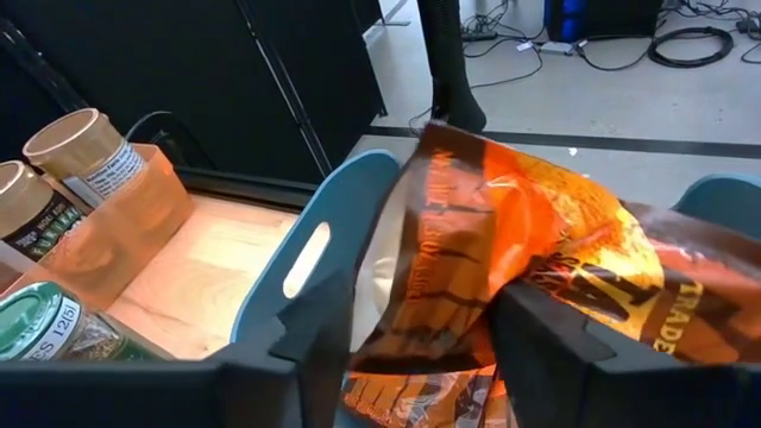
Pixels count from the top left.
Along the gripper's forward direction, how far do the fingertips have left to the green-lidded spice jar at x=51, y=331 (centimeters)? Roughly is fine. Roughly 4 cm ahead of the tips.
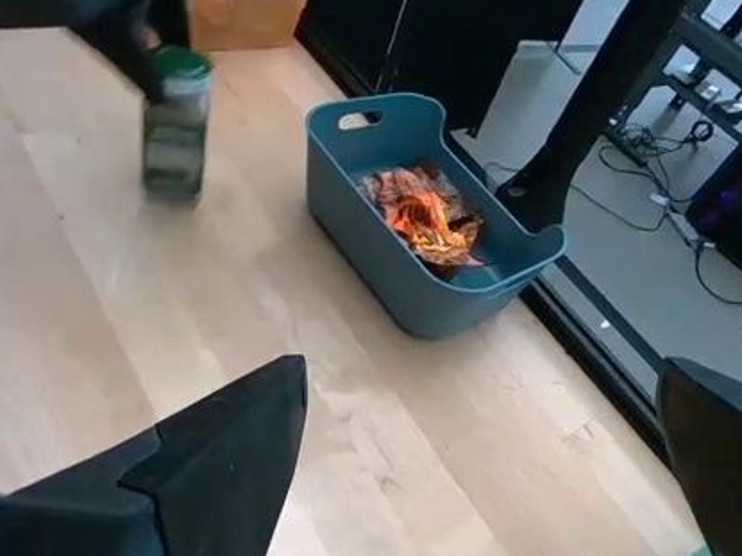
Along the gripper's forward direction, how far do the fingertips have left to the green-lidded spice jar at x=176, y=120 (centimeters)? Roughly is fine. Roughly 31 cm ahead of the tips.
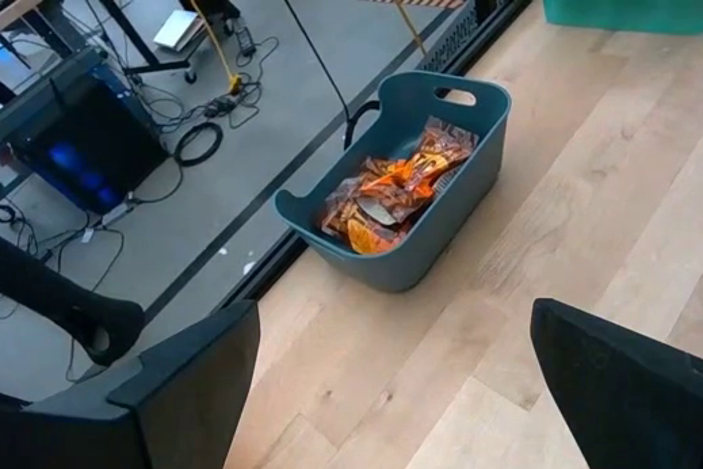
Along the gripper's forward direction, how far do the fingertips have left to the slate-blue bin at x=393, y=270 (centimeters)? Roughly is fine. Roughly 22 cm ahead of the tips.
